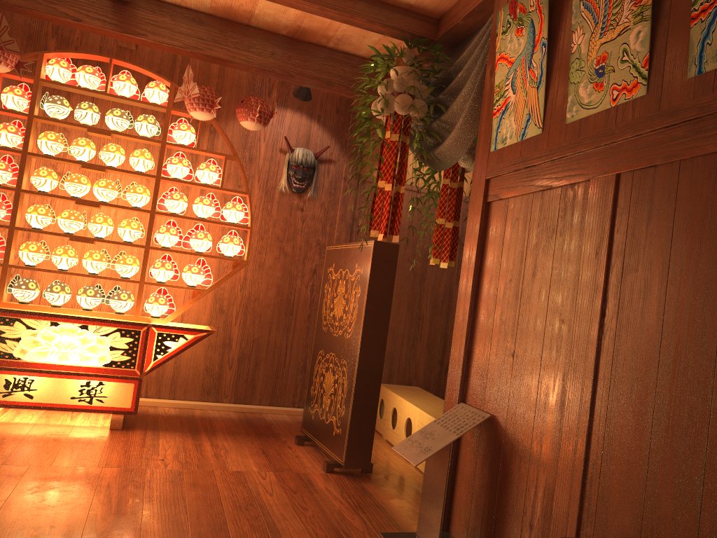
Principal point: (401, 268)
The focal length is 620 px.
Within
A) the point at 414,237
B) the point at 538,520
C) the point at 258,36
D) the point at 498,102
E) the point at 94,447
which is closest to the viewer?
the point at 538,520

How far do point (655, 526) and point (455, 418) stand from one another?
994 mm

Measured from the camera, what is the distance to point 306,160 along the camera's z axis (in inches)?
186

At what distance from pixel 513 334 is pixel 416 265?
2874 mm

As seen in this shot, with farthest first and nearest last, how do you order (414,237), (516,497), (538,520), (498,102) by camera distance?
(414,237)
(498,102)
(516,497)
(538,520)

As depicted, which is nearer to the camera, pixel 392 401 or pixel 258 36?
pixel 258 36

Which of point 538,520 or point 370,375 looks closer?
point 538,520

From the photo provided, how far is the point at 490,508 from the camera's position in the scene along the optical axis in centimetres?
228

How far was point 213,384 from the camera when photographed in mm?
4560

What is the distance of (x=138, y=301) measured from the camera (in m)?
3.80

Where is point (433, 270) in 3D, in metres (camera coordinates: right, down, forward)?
(0.26, 0.01, 5.20)

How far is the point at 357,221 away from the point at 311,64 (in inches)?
53.7

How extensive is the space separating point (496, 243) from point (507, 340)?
42 cm

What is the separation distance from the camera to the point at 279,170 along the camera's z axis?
475 cm

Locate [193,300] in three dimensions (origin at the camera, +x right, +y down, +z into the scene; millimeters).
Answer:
(-1319, 197, 3920)

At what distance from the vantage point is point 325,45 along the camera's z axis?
4.03 m

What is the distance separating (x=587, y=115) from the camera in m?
2.03

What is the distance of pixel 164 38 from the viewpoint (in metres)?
3.69

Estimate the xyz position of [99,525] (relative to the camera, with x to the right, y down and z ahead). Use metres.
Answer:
(-1.09, 0.92, 2.23)

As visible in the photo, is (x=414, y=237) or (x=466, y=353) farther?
(x=414, y=237)

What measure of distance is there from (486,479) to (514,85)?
154cm

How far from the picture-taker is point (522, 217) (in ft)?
7.75

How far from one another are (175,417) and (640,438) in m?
3.27
